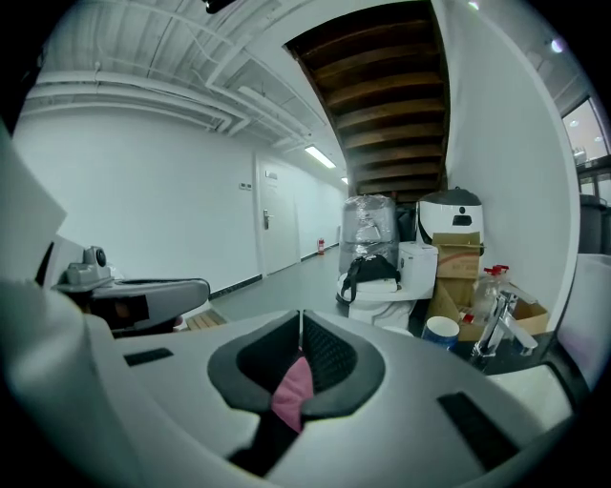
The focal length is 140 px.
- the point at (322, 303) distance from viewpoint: 152 centimetres
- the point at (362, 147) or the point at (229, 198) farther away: The point at (229, 198)
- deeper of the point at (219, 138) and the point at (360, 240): The point at (219, 138)
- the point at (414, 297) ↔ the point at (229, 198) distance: 221 centimetres
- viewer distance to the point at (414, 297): 74 centimetres
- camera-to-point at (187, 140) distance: 121 centimetres
